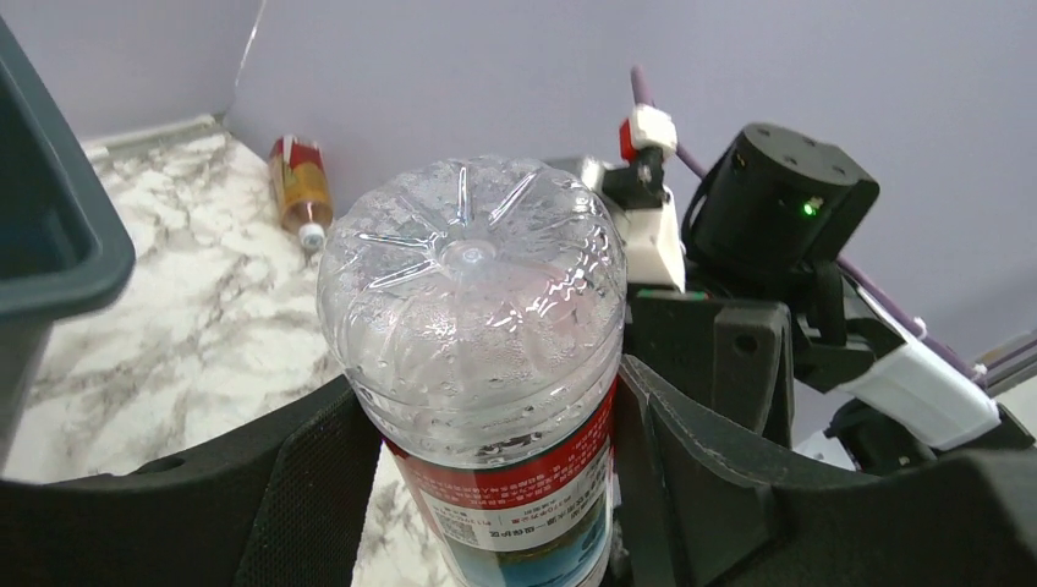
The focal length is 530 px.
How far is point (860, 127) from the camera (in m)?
0.602
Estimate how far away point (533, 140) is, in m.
0.714
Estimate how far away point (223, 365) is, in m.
0.540
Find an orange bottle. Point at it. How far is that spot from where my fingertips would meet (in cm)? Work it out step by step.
Where the fingertips would meet: at (497, 366), depth ≈ 14.9 cm
Orange bottle: at (296, 162), depth ≈ 73.0 cm
Forward = object depth - fingertip depth = 73.0 - 14.9 = 58.1 cm
Right of the fingertips ≈ -30.7 cm
Down from the fingertips ≈ -21.0 cm
Total distance = sqrt(forward^2 + right^2 + down^2) = sqrt(58.1^2 + (-30.7)^2 + (-21.0)^2) = 69.0 cm
